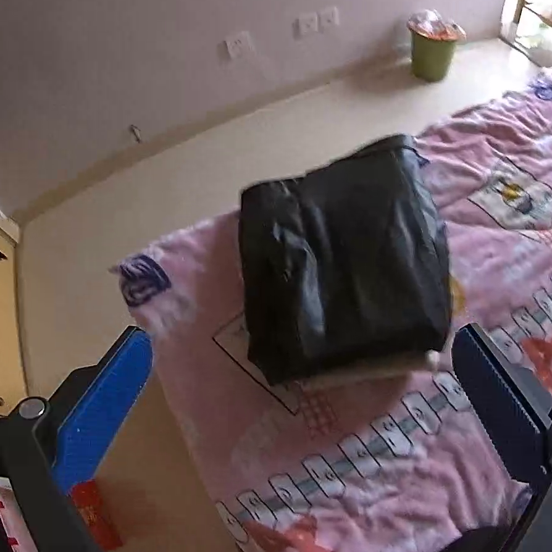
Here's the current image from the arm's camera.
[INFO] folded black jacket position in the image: column 344, row 252
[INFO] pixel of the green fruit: Not in the image.
